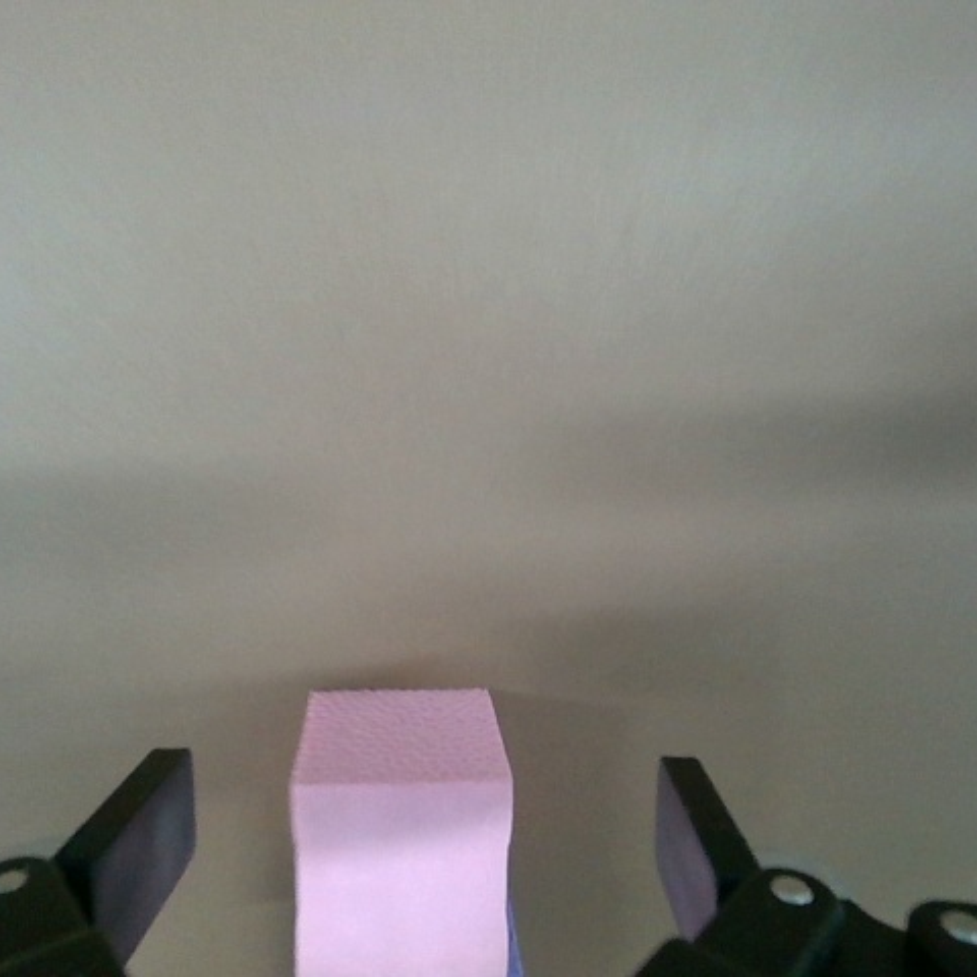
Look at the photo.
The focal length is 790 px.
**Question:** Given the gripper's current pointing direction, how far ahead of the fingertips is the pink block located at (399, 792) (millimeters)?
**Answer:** ~28 millimeters

